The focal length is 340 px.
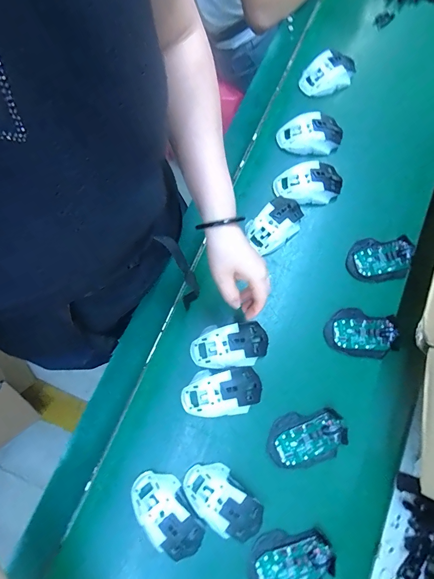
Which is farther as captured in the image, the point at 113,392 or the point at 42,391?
the point at 42,391

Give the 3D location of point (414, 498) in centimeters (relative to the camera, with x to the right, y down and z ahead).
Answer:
(28.0, 29.5, 48.5)

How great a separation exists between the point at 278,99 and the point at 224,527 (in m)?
0.720

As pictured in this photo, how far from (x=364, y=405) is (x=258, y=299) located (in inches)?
9.73

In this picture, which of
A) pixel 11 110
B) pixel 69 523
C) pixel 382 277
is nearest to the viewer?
pixel 11 110

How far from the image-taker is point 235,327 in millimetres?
508

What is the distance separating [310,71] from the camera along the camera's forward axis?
25.69 inches

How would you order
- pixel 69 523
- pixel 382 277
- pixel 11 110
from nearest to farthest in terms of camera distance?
pixel 11 110 < pixel 69 523 < pixel 382 277

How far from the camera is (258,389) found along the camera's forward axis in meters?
0.510

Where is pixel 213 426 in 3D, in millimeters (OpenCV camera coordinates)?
(-6, 203, 508)

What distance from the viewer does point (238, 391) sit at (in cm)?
49.3

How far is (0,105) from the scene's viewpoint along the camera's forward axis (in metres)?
0.175

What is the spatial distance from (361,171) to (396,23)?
1.011 ft

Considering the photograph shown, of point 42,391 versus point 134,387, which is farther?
point 42,391

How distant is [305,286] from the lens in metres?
0.560

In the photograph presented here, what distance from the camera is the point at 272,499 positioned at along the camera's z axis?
1.571ft

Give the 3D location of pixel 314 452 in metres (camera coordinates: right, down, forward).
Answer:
(0.142, 0.235, 0.495)

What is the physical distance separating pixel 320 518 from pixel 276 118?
26.56 inches

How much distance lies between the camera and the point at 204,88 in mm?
372

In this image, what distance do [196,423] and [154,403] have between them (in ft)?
0.231

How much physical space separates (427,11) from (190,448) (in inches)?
37.64

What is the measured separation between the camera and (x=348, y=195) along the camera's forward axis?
0.799 meters

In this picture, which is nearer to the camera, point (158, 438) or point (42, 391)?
point (158, 438)
